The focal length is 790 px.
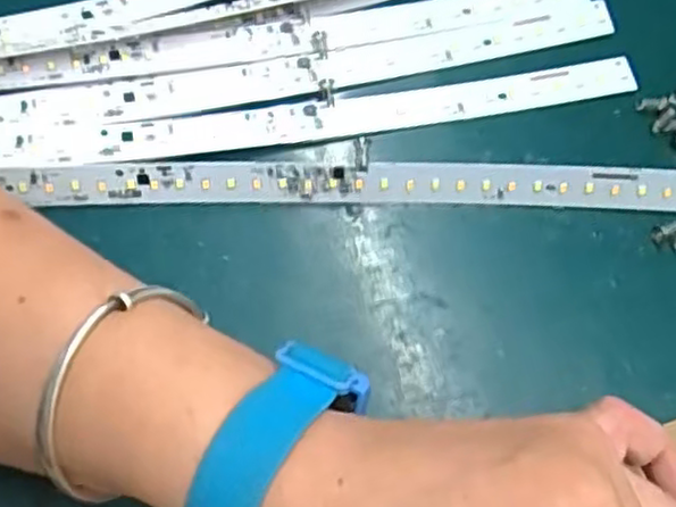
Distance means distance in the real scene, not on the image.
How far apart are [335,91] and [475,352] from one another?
0.129 metres

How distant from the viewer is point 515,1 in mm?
374

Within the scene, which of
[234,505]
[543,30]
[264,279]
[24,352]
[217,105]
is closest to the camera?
[234,505]

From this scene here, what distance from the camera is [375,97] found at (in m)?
0.343

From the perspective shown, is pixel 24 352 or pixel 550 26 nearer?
pixel 24 352

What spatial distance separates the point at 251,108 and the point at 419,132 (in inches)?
2.85

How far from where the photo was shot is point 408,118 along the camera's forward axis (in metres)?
0.340

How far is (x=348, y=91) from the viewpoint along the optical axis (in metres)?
0.342

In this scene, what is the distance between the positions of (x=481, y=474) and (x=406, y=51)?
224mm

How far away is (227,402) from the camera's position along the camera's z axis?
0.668 ft

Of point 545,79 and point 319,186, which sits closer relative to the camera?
point 319,186

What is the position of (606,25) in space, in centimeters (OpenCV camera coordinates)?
(12.4, -10.5, 36.8)

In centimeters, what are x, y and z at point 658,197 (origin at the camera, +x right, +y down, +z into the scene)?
(12.7, -2.2, 31.7)

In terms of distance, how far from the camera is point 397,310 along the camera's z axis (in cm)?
29.3

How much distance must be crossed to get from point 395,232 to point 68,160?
0.131 m

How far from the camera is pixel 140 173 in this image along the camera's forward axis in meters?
0.302

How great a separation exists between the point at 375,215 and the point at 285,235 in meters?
0.037

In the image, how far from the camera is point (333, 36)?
1.153ft

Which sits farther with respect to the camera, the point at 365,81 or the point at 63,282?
the point at 365,81

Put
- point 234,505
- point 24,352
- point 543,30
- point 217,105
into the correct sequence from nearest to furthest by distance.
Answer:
point 234,505 < point 24,352 < point 217,105 < point 543,30

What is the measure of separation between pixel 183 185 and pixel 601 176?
0.165 meters

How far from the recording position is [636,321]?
0.975 feet

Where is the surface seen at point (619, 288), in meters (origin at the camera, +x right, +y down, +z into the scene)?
(0.107, 0.013, 0.303)
